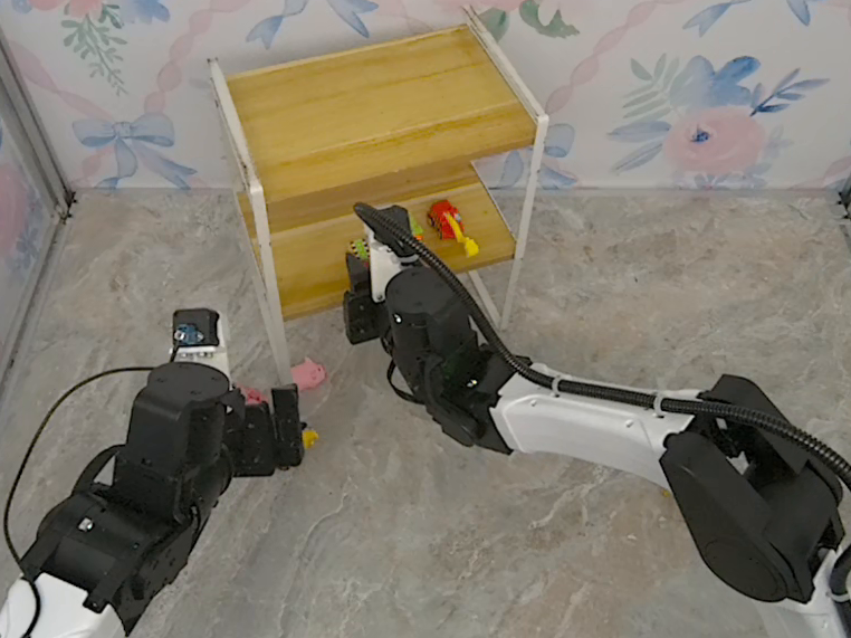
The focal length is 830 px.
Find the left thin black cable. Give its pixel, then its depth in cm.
(84, 381), 61.5 cm
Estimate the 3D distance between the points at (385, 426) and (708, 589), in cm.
39.4
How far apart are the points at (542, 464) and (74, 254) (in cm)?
70.1
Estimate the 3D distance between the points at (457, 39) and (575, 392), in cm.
46.5
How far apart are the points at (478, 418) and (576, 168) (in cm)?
63.3
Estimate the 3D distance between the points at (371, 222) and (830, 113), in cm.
79.5
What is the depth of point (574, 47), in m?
1.077
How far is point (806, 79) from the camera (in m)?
1.123
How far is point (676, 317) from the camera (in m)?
1.101
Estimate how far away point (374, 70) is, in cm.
88.8
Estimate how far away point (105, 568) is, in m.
0.515
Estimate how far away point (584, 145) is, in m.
1.215
